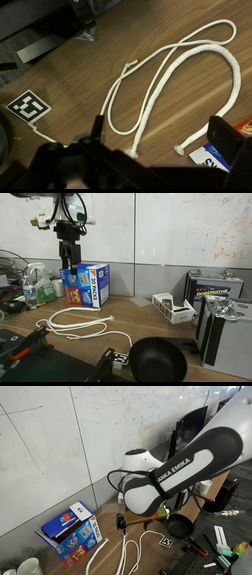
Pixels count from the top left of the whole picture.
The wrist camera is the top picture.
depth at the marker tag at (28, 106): 43.7 cm.
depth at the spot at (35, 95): 43.2 cm.
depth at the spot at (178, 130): 47.7 cm.
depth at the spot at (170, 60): 44.0 cm.
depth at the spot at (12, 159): 46.7 cm.
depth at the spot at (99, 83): 44.0 cm.
